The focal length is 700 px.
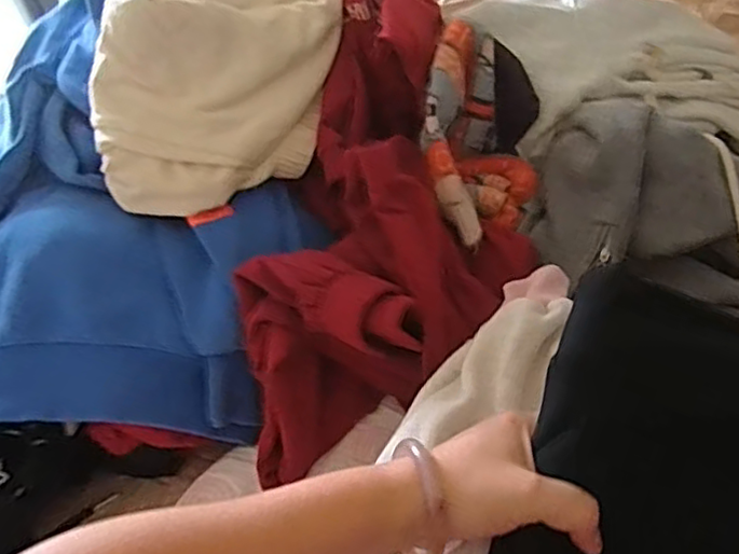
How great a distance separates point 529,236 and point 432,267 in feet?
0.425

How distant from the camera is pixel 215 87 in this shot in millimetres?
618

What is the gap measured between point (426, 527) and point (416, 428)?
0.368 ft

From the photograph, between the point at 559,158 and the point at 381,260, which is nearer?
the point at 381,260

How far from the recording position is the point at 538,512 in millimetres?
345

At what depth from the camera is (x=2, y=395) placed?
1.833 ft

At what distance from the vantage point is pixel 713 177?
0.596 metres

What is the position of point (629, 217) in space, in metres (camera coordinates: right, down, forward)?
(0.233, -0.054, 0.595)

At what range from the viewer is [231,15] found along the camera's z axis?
618mm

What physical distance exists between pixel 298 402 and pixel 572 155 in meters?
0.326

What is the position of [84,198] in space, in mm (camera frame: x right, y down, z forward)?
(-219, -63, 621)

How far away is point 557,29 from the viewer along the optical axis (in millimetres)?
695

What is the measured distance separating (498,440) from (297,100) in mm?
382

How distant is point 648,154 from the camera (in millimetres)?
603

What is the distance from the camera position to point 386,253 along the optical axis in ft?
1.920

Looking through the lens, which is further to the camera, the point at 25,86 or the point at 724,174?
the point at 25,86

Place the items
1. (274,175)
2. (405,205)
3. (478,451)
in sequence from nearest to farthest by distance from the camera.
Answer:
1. (478,451)
2. (405,205)
3. (274,175)

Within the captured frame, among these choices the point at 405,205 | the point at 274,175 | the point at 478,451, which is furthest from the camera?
the point at 274,175

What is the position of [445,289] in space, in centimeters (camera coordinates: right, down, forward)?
(6.4, 1.0, 57.3)

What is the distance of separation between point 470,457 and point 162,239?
0.349 meters

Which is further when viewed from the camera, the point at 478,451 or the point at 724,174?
the point at 724,174

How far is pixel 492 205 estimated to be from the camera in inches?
26.12

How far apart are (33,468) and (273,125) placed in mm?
316
